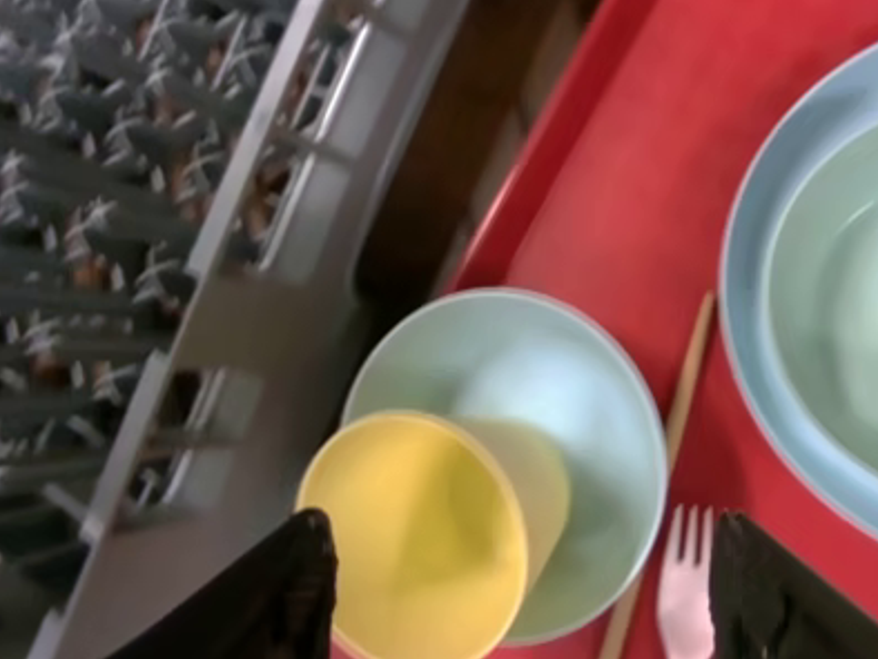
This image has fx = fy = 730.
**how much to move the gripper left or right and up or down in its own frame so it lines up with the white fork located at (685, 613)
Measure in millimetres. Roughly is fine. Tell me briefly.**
Go 59 millimeters right and 147 millimeters down.

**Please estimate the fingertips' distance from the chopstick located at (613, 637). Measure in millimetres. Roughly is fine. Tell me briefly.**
It's 204 millimeters.

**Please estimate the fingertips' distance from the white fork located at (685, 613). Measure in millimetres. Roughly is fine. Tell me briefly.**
It's 196 millimeters.

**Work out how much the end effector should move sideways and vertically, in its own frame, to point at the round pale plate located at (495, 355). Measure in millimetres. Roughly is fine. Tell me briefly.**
The gripper should go 11 millimeters left and 76 millimeters down.

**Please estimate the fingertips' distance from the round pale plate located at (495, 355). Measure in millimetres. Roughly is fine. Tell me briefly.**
It's 193 millimeters.

